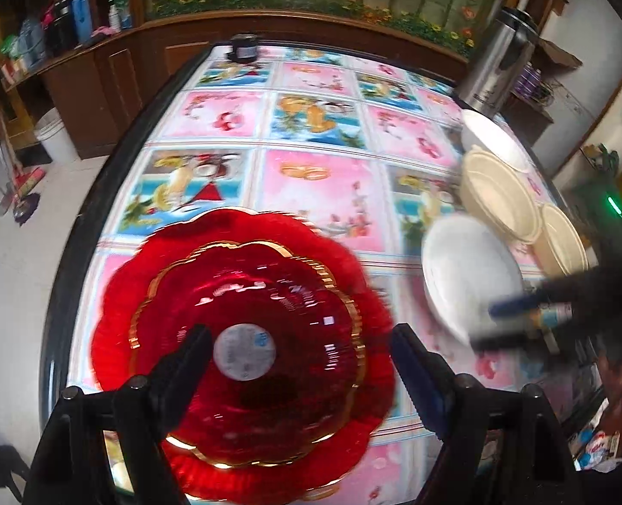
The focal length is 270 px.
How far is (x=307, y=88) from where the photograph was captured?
382 millimetres

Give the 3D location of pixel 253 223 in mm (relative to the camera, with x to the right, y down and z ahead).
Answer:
(-43, -22, 193)

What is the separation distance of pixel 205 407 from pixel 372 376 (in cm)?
11.8

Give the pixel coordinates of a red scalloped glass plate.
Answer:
(260, 309)

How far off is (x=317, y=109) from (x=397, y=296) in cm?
29.1

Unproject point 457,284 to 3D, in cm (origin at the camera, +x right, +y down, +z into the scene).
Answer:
(14.3, 3.1, 22.8)

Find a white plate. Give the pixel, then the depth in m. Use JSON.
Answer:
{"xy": [496, 141], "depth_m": 0.370}

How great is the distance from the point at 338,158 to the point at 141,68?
4.500 ft

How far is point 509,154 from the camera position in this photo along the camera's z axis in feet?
1.172

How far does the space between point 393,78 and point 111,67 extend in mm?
1305

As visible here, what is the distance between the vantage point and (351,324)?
0.180 metres

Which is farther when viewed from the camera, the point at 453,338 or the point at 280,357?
the point at 453,338

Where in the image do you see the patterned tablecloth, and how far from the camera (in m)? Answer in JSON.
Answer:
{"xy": [320, 137], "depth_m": 0.318}

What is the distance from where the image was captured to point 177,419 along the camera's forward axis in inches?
2.61

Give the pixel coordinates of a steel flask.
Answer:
(496, 59)

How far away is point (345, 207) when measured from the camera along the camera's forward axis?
26.7 cm

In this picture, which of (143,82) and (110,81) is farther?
(143,82)

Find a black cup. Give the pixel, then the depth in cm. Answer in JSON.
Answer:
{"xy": [242, 48], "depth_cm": 38.6}

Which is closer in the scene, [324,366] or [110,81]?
[324,366]

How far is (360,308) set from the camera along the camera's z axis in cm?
18.1

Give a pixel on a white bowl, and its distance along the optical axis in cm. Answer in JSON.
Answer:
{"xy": [466, 274], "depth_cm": 22.9}

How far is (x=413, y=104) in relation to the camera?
1.401 feet

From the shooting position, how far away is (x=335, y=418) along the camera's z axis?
0.490 feet
